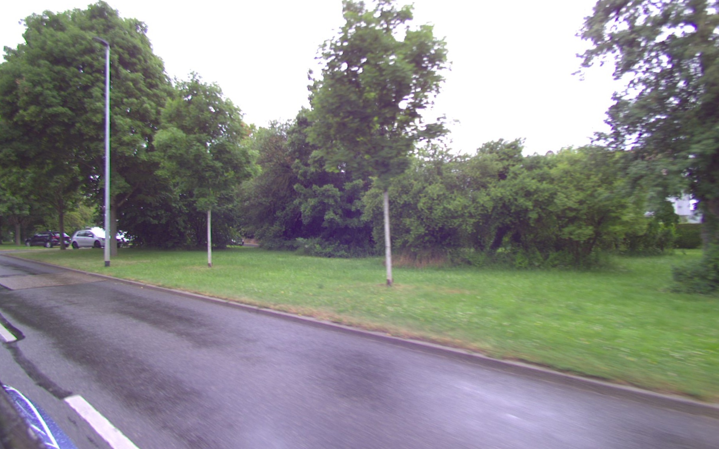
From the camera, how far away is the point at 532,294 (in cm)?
734

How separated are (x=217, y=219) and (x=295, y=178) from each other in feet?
27.2

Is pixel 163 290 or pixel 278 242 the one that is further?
pixel 278 242

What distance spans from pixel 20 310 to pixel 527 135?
18.1 metres

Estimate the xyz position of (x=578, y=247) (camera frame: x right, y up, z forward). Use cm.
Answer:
(867, -88, 1571)

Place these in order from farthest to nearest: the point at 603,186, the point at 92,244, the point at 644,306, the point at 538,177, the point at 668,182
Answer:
the point at 92,244 → the point at 538,177 → the point at 603,186 → the point at 668,182 → the point at 644,306

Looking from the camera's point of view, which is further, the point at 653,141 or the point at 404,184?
the point at 404,184

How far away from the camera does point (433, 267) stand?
52.8ft

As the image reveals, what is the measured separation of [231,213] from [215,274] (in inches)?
680

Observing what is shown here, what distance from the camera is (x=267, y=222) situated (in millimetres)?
32318

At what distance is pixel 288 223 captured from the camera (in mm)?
30411

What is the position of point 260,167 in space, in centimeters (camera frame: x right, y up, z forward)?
(-362, 204, 1422)

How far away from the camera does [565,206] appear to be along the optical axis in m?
14.7

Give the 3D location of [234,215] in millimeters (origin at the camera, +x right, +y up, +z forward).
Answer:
(-9417, 658, 29242)

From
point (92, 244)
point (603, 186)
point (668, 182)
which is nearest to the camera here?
point (668, 182)

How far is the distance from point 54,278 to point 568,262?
18715 mm

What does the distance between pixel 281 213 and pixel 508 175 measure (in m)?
19.0

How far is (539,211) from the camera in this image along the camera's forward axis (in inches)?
590

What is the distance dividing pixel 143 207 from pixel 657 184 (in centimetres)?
2617

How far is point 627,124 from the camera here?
9532mm

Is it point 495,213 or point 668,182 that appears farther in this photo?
point 495,213

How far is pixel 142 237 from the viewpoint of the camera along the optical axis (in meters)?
26.9

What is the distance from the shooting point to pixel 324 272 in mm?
14169
